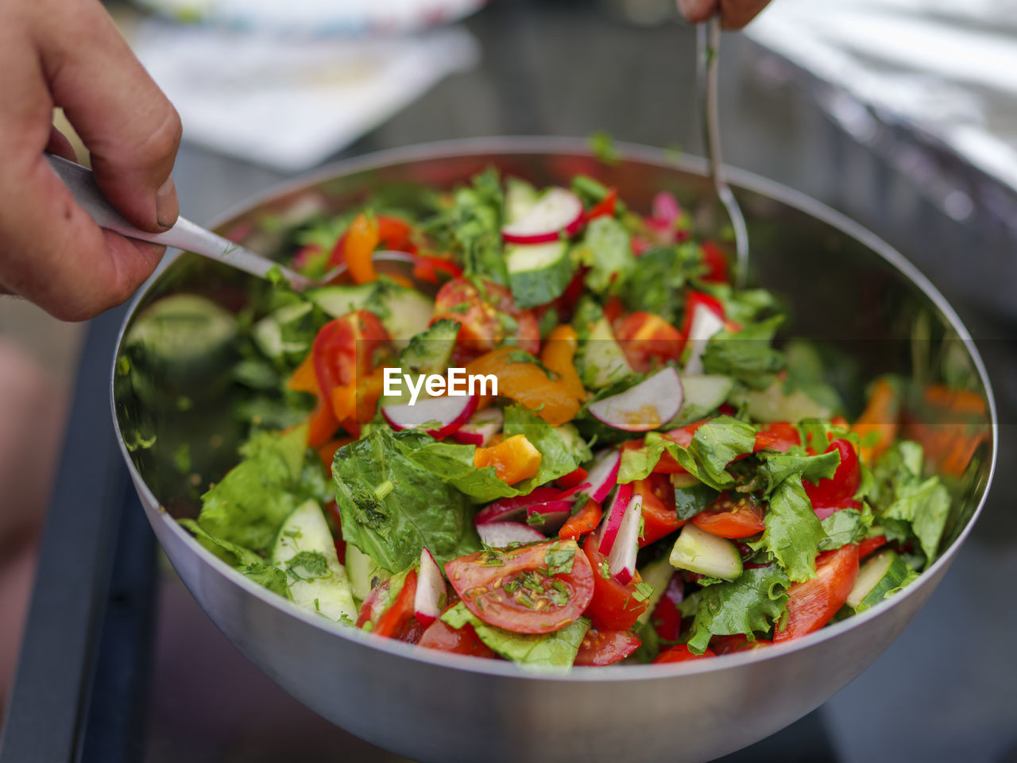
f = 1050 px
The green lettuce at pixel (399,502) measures 0.044m across.
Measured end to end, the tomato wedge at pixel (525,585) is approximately 0.043m.
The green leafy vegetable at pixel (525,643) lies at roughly 0.309m from the camera.
